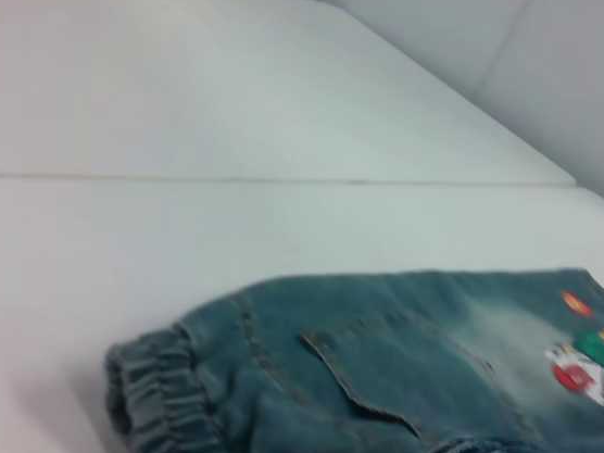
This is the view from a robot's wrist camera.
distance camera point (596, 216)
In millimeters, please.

836 mm

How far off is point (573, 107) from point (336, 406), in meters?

0.810 m

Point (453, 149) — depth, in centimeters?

82.5 cm

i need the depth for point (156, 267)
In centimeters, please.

39.1 cm

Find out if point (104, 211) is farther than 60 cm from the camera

no

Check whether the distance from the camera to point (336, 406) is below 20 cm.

no

